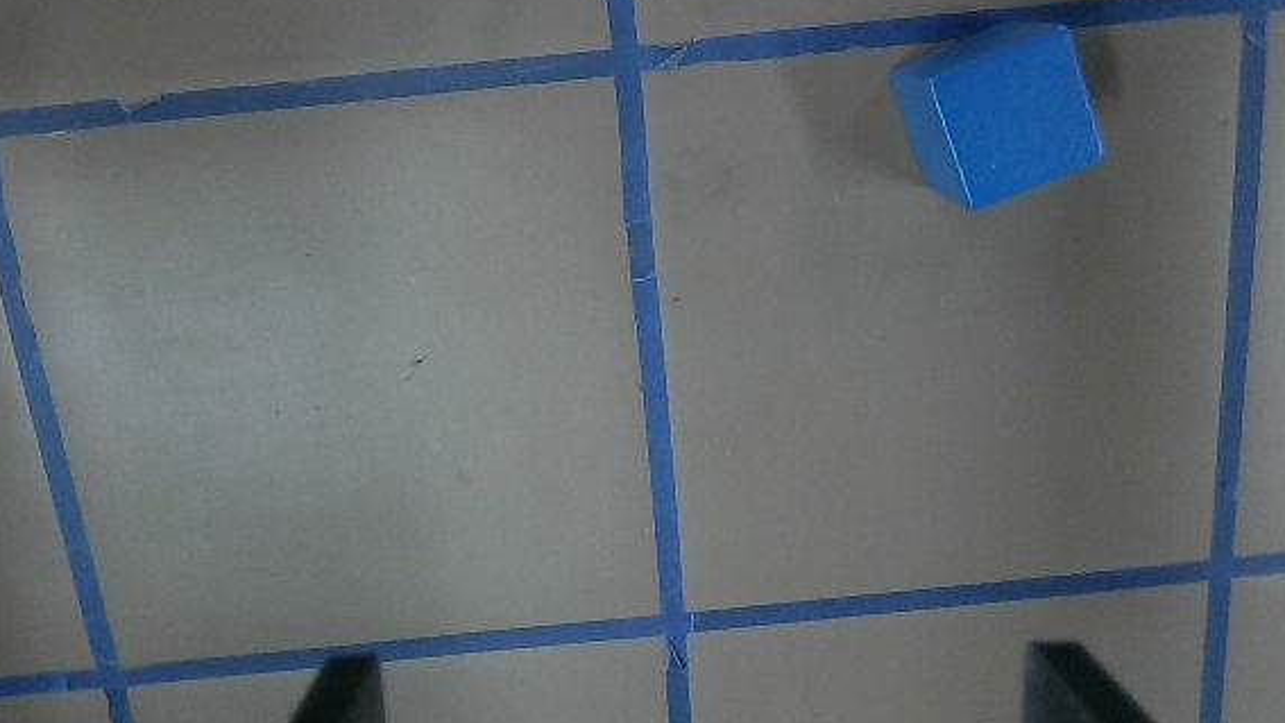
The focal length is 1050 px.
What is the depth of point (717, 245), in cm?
41.7
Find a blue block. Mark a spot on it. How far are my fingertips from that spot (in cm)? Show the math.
Where the fingertips would meet: pixel (696, 672), depth ≈ 16.0 cm
Blue block: pixel (993, 105), depth ≈ 35.2 cm
Ahead = object depth − fingertip depth = 35.2 − 16.0 = 19.2 cm
Right of the fingertips ≈ 11.3 cm
Down from the fingertips ≈ -12.0 cm
Total distance = √(ahead² + right² + down²) = √(19.2² + 11.3² + (-12.0)²) = 25.3 cm
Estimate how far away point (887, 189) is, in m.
0.412
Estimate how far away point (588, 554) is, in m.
0.450
